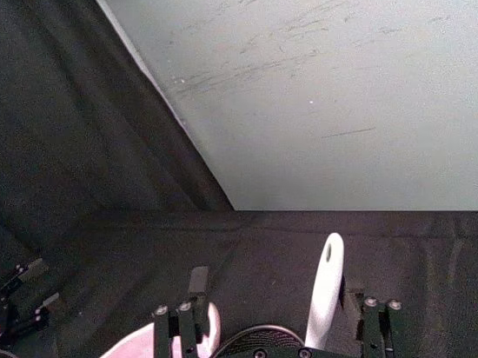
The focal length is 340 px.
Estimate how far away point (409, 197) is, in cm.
77.0
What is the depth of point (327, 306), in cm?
17.8
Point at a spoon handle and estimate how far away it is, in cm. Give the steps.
Pixel: (326, 288)
Edge pixels: (314, 288), (338, 293)
Size in the image = √((338 − 314)² + (293 − 288)²) = 25 px
True size ≈ 1.3 cm
Distance from the camera = focal length × true size / size in the image = 340 × 1.3 / 25 = 17.7 cm
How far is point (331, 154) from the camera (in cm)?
80.3
